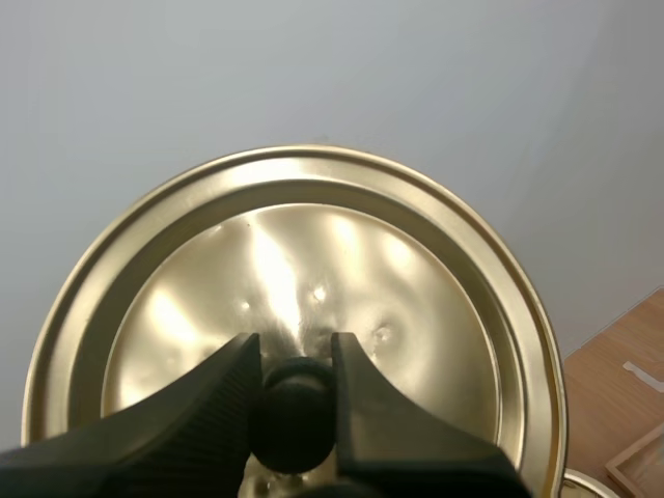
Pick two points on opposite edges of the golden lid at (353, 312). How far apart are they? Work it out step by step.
Actual size ≈ 16.0 cm
Opposite edges: (66, 283), (551, 333)
Size in pixels = √((551 − 66)² + (333 − 283)²) = 488 px
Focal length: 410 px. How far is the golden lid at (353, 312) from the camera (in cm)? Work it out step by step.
Distance = focal length × actual size / size in pixels = 410 × 16.0 / 488 = 13.4 cm
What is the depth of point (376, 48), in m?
0.354
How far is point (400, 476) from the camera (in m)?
0.049
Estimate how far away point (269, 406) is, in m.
0.109
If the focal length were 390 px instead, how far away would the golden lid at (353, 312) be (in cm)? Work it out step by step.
Distance = focal length × actual size / size in pixels = 390 × 16.0 / 488 = 12.8 cm
